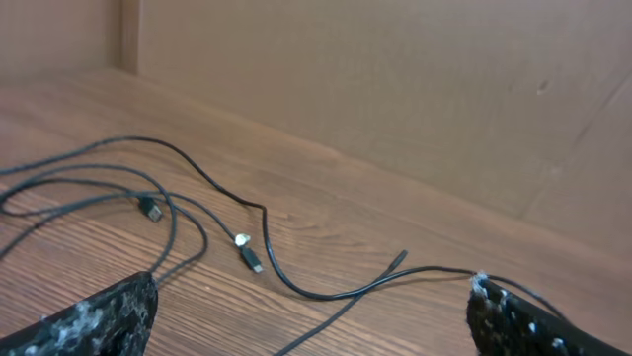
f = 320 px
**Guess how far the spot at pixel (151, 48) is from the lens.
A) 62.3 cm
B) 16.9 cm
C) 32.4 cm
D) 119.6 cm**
A) 62.3 cm

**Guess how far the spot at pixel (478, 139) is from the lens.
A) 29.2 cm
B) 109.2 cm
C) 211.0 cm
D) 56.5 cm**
D) 56.5 cm

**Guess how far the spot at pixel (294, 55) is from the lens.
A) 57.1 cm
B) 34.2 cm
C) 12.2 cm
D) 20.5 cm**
A) 57.1 cm

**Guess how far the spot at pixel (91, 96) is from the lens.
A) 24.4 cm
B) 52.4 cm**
B) 52.4 cm

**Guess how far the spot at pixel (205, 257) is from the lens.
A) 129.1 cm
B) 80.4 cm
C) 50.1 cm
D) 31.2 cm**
D) 31.2 cm

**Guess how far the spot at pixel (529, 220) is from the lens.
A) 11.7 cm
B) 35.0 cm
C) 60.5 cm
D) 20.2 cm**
C) 60.5 cm

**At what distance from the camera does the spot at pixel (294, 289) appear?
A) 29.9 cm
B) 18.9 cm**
A) 29.9 cm

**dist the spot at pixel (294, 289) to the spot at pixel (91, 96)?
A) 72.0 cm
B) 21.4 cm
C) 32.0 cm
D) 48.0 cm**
D) 48.0 cm

